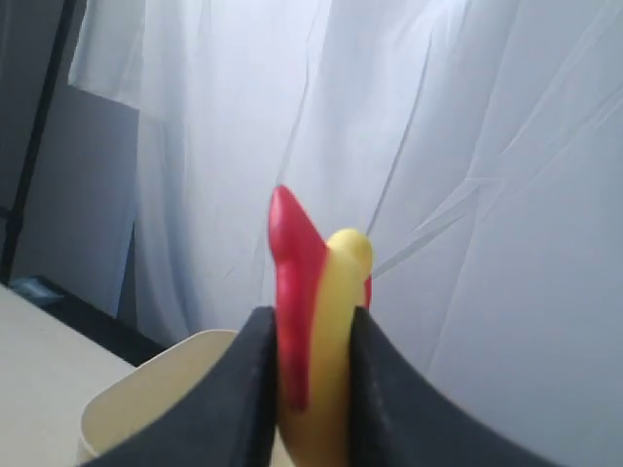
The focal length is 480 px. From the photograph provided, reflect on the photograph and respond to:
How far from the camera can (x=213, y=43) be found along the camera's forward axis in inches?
32.67

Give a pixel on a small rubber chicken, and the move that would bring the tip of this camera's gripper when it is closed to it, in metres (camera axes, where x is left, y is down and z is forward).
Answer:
(336, 281), offset (-0.006, -0.017, -0.015)

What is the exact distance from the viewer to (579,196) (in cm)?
56.8

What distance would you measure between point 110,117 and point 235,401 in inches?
44.37

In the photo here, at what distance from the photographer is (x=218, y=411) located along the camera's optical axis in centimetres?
7.3

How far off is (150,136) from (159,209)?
0.149m

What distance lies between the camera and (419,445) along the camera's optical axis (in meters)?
0.063

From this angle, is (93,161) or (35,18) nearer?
(93,161)

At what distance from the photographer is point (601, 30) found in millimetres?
548

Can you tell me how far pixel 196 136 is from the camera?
2.841 ft

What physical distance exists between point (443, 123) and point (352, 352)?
0.587m

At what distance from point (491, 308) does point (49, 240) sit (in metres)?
1.099

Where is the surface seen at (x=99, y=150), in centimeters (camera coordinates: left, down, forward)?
(48.5, -14.5, 111.6)

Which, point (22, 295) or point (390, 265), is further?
point (22, 295)

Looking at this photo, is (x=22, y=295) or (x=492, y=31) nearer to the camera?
(x=492, y=31)

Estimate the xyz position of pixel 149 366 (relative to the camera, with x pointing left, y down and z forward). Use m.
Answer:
(0.162, 0.155, 0.489)

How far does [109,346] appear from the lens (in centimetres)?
102.5

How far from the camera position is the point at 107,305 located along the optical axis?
45.43 inches
